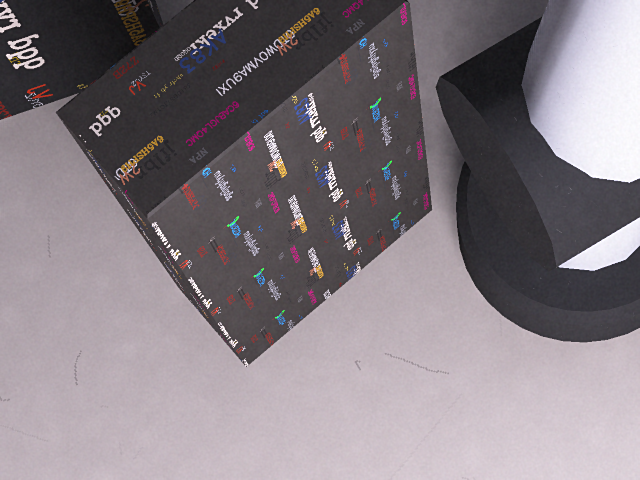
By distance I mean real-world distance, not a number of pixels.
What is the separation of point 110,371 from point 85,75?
4.73 inches

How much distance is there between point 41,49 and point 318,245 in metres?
0.139

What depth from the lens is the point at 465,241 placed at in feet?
1.941

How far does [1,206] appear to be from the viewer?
2.128 ft

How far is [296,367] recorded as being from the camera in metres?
0.617

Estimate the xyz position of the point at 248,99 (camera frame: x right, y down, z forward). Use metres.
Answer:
(-0.020, -0.039, 0.446)

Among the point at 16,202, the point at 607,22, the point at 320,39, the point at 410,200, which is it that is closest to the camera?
the point at 607,22

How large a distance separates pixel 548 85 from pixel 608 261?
15.9cm

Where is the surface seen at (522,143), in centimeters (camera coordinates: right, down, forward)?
(5.9, -2.8, 47.0)

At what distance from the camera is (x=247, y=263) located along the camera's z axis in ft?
1.724

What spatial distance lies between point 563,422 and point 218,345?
0.443ft

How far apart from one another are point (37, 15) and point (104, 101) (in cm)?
15.2

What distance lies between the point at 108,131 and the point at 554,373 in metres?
0.231

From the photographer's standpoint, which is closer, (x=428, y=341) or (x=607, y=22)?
(x=607, y=22)

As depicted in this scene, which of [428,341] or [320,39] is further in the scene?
[428,341]

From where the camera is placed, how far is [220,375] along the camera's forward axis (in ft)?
2.030

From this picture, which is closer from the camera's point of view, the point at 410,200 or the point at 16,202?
the point at 410,200

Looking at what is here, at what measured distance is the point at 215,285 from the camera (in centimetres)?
52.0

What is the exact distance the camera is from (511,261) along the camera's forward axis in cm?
58.4

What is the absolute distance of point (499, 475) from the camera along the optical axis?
59.7 centimetres

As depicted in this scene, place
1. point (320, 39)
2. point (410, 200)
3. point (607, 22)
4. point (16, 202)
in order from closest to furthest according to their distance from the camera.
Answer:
point (607, 22) → point (320, 39) → point (410, 200) → point (16, 202)

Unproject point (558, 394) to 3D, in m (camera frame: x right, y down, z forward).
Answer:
(0.090, 0.058, 0.604)

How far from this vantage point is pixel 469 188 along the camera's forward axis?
594 millimetres
